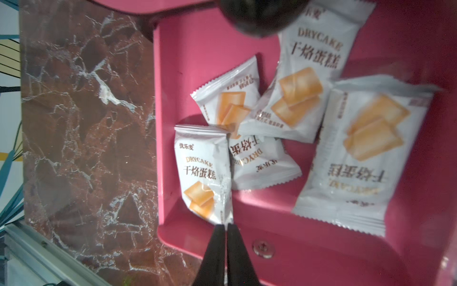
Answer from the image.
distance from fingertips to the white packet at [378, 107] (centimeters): 10
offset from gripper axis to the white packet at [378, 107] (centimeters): right 8, then up 7
